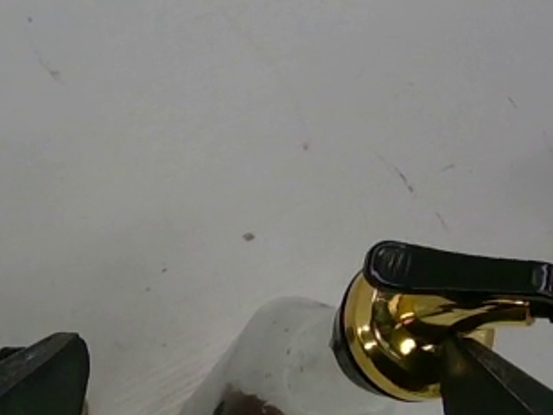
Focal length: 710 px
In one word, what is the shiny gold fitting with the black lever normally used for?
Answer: Pouring
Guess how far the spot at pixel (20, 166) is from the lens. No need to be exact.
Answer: about 43cm
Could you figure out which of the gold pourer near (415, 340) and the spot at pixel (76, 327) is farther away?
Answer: the spot at pixel (76, 327)
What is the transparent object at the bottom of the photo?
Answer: It is a clear bottle.
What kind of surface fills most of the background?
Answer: A white, marked surface
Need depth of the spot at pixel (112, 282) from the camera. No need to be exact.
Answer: about 41cm
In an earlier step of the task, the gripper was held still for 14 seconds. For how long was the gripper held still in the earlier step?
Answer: 14 seconds
